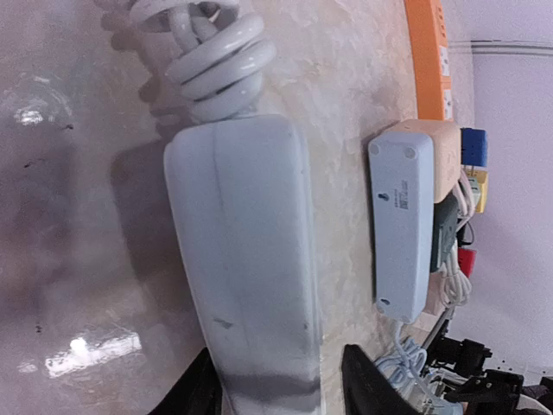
> What's the depth to pixel (463, 211) in centimeters? Roughly is fine. Return JSON.
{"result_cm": 37}
> How far away from the viewer does pixel (76, 303) sit in centimeters? Roughly is fine. Return JSON.
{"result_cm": 9}
> Depth ordering question: pixel (518, 99) in front of pixel (319, 89) relative to the camera? Return JSON.
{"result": false}
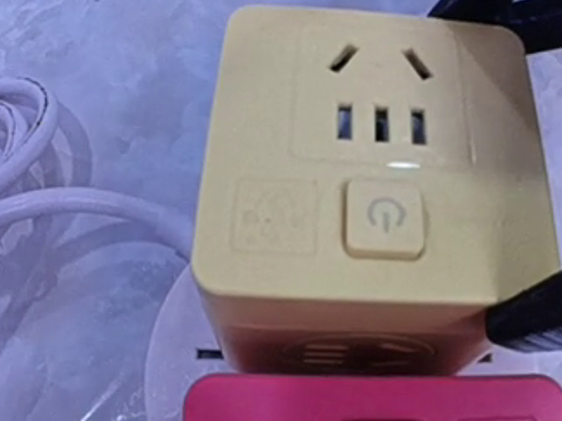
> What's the depth to pixel (344, 399) in centimeters? Roughly is fine. Return JSON.
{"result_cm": 8}
> How far away from the viewer does pixel (255, 298) sit in centimeters? Roughly is fine. Return JSON.
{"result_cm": 9}
> Depth ordering question: pixel (174, 175) in front of pixel (247, 156) relative to the camera? Return JSON.
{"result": false}
